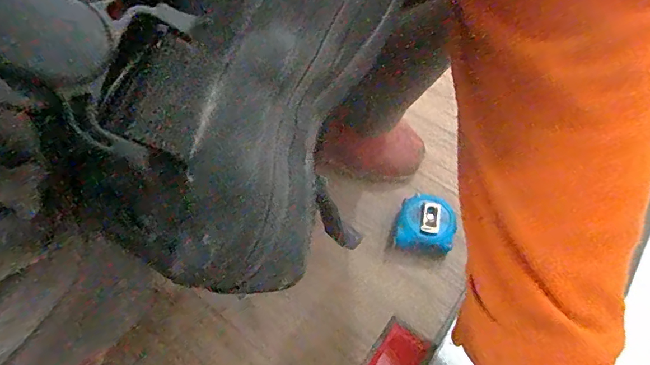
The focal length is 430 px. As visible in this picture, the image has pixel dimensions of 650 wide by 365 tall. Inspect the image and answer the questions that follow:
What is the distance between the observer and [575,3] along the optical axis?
0.174 m

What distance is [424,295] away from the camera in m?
0.428

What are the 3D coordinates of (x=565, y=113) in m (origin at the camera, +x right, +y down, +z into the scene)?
(0.106, -0.030, 0.193)

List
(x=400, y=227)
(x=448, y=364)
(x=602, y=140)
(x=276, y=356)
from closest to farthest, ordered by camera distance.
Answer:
(x=602, y=140) < (x=448, y=364) < (x=276, y=356) < (x=400, y=227)

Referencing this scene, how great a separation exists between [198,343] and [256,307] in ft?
0.200

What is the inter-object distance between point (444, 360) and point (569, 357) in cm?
15.5

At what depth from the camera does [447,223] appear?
44.7 cm

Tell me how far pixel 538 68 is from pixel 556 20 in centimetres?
2.1

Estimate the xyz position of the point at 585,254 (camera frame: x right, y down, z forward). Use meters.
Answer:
(0.121, 0.034, 0.202)

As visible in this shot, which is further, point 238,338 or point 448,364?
point 238,338

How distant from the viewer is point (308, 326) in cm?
42.2

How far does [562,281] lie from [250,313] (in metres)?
0.290

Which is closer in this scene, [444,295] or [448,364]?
[448,364]

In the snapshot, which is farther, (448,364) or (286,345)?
(286,345)

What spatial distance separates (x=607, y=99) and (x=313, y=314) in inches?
12.69

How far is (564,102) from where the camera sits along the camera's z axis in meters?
0.192

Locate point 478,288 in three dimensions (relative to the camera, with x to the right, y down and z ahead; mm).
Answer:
(89, 61, 253)

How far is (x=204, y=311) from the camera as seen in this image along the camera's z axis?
41.1 centimetres

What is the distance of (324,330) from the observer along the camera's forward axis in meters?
0.422

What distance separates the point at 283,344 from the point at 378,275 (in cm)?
11.6

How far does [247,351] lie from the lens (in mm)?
404

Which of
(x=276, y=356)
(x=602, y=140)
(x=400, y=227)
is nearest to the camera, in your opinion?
(x=602, y=140)

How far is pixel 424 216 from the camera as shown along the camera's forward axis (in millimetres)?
447
